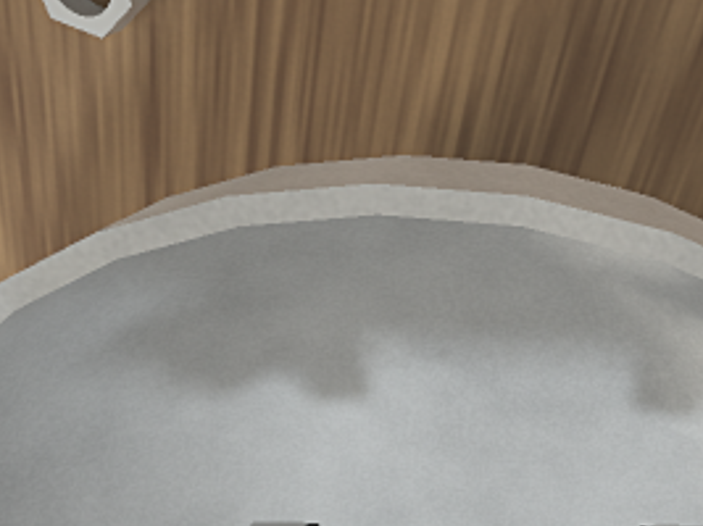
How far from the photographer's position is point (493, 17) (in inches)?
4.97

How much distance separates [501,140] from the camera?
0.441 feet

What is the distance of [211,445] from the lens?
16.2cm

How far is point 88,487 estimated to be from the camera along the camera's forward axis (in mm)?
148

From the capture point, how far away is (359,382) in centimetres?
15.8

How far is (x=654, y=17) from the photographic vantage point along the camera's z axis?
0.393 feet

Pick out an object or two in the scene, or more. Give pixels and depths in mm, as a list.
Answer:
- bowl (435,493): 167 mm
